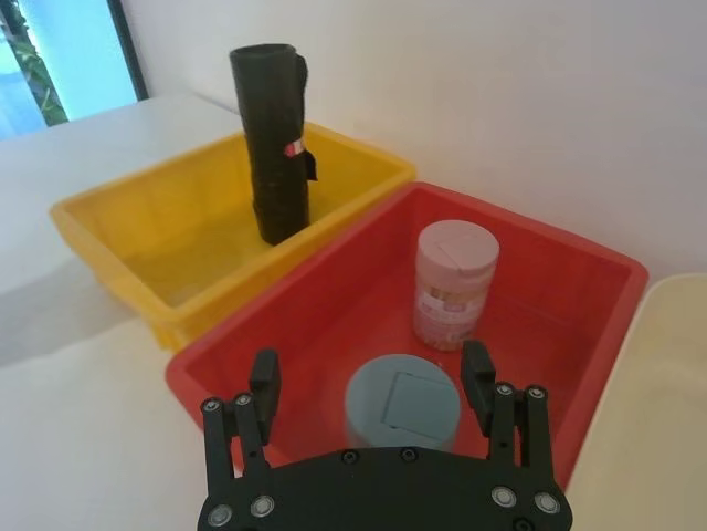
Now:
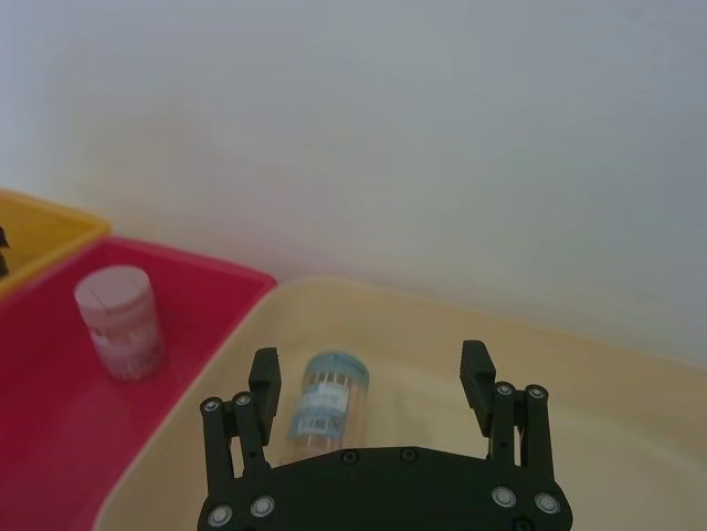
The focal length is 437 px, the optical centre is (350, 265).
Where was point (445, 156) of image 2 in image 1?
out of view
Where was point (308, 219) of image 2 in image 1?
[679, 194]
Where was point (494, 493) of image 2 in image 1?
on the gripper
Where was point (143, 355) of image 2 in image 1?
[466, 326]
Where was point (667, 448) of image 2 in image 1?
out of view
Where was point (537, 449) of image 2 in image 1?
on the gripper
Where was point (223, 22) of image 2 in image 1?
out of view
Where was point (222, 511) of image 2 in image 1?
on the gripper
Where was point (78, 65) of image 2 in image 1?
out of view
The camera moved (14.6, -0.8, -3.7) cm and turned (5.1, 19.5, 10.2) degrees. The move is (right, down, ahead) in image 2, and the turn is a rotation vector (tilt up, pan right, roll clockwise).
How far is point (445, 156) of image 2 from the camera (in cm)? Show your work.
In image 1: out of view, so can't triangulate
Depth by eye ≈ 32.1 cm
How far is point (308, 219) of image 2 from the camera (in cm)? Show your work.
In image 1: (679, 194)
Lens distortion: small
With the camera's turn undone = (679, 194) rotated by (-5.1, -19.5, -10.2) degrees = (475, 206)
Disparity in x = 475 − 308 = 167 px
Pixels from centre = 475 − 350 = 125 px
Depth = (focal length × move right − pixels from centre × move ahead) ÷ disparity = (437 × 14.6 − 125 × (-3.7)) ÷ 167 = (6380.2 − (-462.5)) ÷ 167 = 6842.7 ÷ 167 = 41.0 cm
